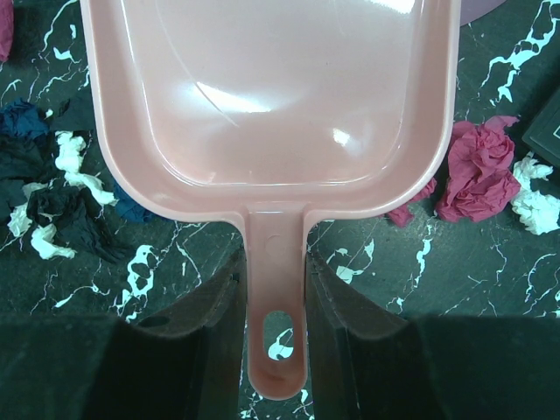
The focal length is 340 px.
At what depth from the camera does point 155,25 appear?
14.4cm

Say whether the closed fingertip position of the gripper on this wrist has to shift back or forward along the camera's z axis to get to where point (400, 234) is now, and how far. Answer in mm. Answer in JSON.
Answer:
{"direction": "forward", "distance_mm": 105}

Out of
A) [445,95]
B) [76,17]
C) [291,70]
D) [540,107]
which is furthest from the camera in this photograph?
[76,17]

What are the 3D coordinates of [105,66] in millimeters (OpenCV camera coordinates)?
(-68, -57, 132)

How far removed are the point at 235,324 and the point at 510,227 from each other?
9.34 inches

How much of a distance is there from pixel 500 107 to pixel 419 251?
0.388 feet

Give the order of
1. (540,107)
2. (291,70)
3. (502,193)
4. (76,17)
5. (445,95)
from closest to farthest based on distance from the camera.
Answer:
(445,95), (291,70), (502,193), (540,107), (76,17)

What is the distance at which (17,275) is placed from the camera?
0.285 m

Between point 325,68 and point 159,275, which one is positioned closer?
point 325,68

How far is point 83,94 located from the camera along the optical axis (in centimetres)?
26.9

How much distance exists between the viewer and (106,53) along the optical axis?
13.3 cm

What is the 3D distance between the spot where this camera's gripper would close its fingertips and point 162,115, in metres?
0.082

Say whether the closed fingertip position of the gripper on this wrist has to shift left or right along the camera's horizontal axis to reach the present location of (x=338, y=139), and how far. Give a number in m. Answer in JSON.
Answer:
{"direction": "right", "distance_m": 0.027}

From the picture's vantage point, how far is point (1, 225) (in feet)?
0.933

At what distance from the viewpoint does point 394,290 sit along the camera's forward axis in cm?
25.6

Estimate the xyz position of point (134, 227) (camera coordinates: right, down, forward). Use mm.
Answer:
(-117, 11, 273)

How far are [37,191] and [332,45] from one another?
0.260 metres

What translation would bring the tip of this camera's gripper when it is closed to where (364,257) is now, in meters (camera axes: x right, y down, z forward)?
(0.064, 0.013, 0.108)

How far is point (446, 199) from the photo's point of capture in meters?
0.225

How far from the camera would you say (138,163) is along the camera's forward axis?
0.144m

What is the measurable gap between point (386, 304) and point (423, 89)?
0.560 ft

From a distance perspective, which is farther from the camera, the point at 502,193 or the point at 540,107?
the point at 540,107

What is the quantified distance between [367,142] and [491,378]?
0.415ft

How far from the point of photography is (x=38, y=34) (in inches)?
10.80

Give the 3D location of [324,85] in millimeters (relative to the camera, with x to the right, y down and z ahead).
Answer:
(18, -54, 144)

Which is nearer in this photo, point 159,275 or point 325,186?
point 325,186

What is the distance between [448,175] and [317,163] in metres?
0.143
